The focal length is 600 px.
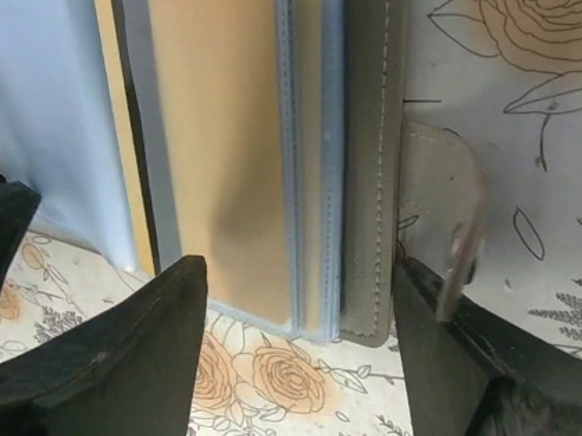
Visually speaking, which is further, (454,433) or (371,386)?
(371,386)

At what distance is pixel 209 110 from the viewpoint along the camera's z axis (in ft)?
0.469

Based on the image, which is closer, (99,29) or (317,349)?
(99,29)

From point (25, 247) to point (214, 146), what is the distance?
0.126 meters

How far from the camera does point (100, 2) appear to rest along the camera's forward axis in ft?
0.480

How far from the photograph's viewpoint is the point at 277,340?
18.8cm

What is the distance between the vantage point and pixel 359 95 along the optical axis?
133 mm

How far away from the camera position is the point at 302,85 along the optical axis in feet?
0.427

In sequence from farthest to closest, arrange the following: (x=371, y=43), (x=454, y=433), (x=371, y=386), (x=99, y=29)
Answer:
(x=371, y=386)
(x=99, y=29)
(x=371, y=43)
(x=454, y=433)

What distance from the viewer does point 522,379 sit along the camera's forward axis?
0.251 ft

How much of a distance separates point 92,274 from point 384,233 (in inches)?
4.80

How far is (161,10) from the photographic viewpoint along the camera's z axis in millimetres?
137

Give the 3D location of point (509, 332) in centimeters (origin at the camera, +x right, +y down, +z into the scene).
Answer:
(3.5, 1.9, 9.7)

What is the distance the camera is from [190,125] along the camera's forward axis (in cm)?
14.8

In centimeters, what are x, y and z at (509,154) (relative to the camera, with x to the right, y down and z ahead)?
(4.6, -1.3, 12.5)

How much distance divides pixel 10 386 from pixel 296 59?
0.277 ft

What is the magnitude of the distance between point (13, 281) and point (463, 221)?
195 millimetres

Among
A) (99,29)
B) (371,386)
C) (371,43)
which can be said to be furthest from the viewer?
(371,386)

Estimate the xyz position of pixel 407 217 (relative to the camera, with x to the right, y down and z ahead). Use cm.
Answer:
(2.8, 0.0, 14.4)

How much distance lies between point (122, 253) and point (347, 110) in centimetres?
9.2

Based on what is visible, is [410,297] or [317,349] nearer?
[410,297]

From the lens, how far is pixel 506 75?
4.65 inches

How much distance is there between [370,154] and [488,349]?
6.1 cm
